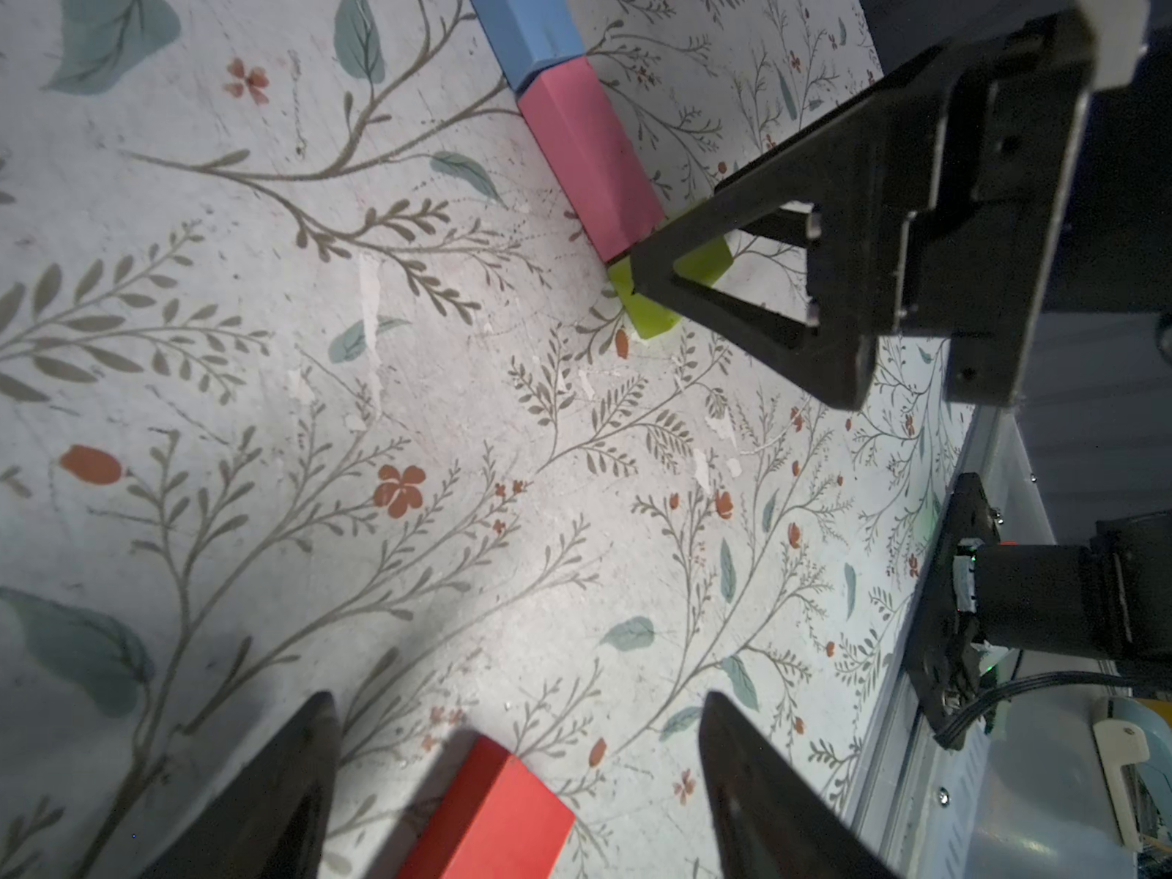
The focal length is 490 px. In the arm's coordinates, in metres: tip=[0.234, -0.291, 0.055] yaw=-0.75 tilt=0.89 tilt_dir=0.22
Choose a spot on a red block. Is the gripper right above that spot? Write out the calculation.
Red block: pixel (492, 814)
Where the gripper would land: (428, 678)
Gap right in the picture ≈ 0.011 m
Gap up in the picture ≈ -0.027 m
Picture right, in the arm's axes = (cos(yaw), sin(yaw)) = (cos(-0.75), sin(-0.75)) = (0.732, -0.682)
Picture up, in the arm's axes = (-sin(yaw), cos(yaw)) = (0.682, 0.732)
Move = gap right × picture right + gap up × picture up = 0.011 × (0.732, -0.682) + (-0.027) × (0.682, 0.732) = (-0.010, -0.027) m
New position = tip + move = (0.234, -0.291) + (-0.010, -0.027) = (0.224, -0.318) m
Distance to move = √((-0.010)² + (-0.027)²) = 0.029 m
Lined up (within 0.02 m)? 0.029 ≥ 0.02, so no
